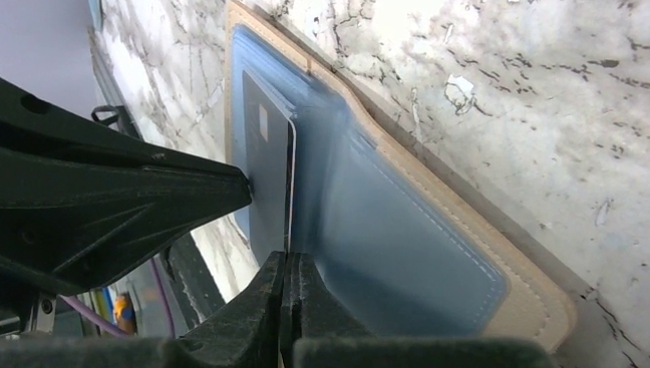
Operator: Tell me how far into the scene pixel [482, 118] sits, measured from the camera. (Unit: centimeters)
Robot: It's about 9.5 centimeters away.
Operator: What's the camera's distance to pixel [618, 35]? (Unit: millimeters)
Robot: Maybe 71 millimeters.
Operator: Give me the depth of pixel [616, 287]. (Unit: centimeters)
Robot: Around 7.7 centimeters.
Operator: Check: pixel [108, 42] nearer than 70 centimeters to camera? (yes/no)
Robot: Yes.
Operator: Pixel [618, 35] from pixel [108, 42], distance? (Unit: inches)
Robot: I get 21.1 inches.
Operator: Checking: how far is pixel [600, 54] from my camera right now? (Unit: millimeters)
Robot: Roughly 74 millimeters from the viewpoint.
